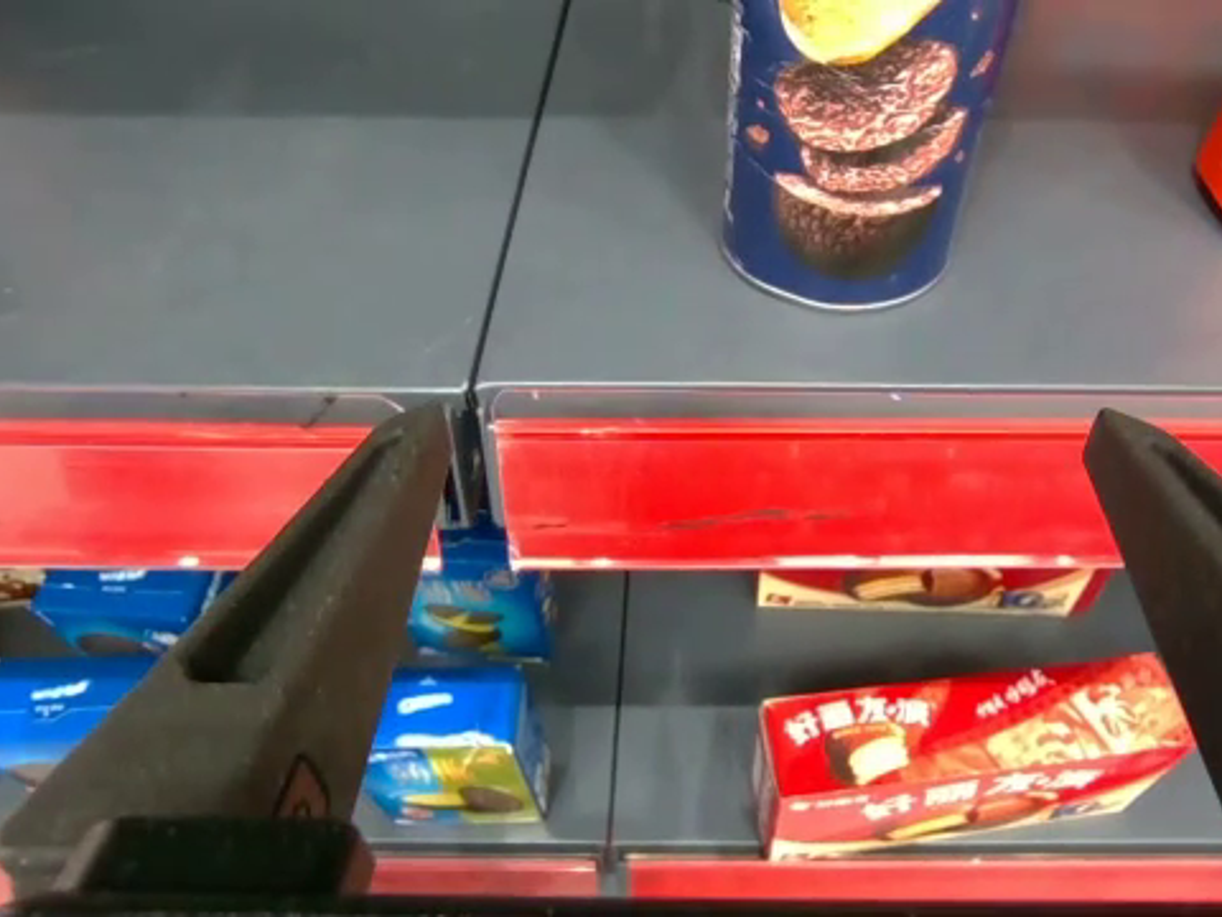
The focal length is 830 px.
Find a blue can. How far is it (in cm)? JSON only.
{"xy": [861, 75], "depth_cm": 18.7}
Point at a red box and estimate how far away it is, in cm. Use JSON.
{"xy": [902, 762], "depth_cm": 43.6}
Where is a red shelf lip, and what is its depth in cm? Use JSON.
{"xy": [976, 880], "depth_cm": 50.0}
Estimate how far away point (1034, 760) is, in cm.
44.0
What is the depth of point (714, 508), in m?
0.222
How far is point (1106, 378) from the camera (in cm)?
21.7
